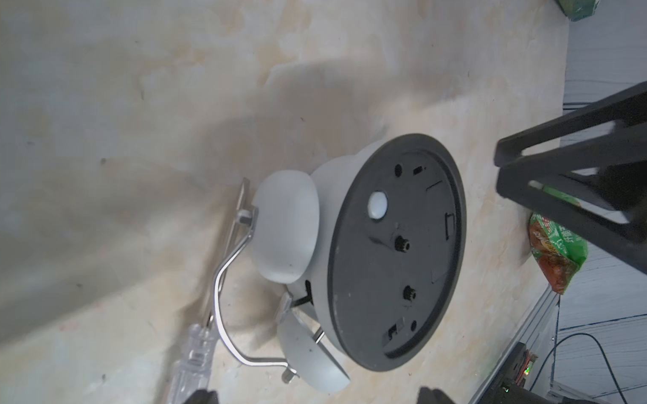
Give the depth of the spot at 402,145 relative to the camera. (in centimetres) ~12.8 cm
Of the two, the spot at 372,50 and the spot at 305,119, which is closest to the camera? the spot at 305,119
camera to the spot at 218,210 distance pls
(in centimetres) ~13.3 cm
am i right that the spot at 424,105 is further from camera than the spot at 303,273
Write 1 for yes and 0 for no. 1
Give me the range from the camera to the spot at 598,154. (in centimetres) ~12.5 cm
Please determine how far apart the spot at 424,105 and the spot at 303,273 are. (in centimetres) ~17.2 cm
